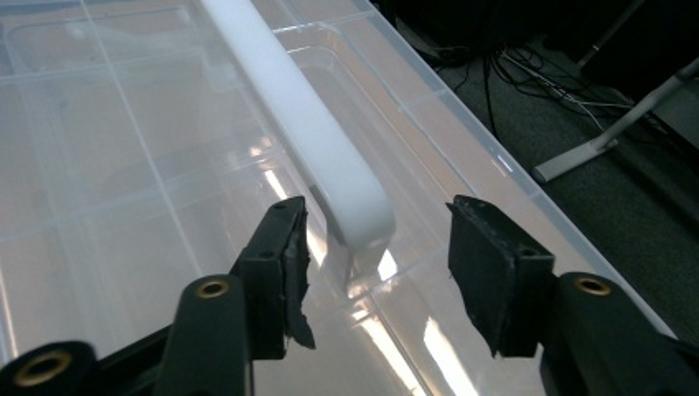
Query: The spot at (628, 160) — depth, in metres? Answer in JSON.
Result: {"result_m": 1.494}
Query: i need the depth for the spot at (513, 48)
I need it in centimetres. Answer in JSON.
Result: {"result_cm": 174.8}
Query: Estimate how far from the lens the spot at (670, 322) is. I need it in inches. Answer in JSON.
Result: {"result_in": 44.5}
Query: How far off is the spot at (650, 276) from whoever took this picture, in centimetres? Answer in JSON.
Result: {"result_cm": 121.0}
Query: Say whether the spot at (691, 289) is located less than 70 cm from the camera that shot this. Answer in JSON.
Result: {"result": false}
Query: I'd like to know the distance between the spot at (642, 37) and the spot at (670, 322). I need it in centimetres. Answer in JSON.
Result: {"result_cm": 117.2}
